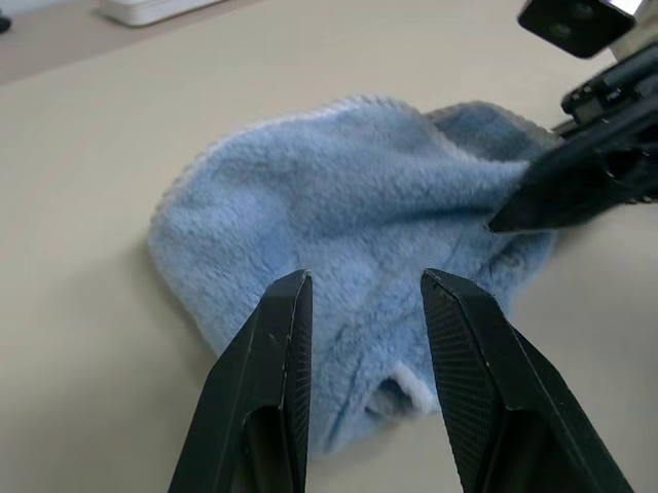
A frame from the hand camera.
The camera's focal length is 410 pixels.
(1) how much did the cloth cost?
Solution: i can't tell what it cost from a photo.
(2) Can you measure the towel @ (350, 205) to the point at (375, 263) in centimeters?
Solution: About 2.6 centimetres
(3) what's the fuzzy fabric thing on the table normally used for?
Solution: it looks like a small towel or cleaning cloth, normally used for wiping or drying things.
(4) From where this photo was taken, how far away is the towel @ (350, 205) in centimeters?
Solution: About 15.7 centimetres
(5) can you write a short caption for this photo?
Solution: black robot grippers work with a crumpled blue cloth on a pale tabletop.
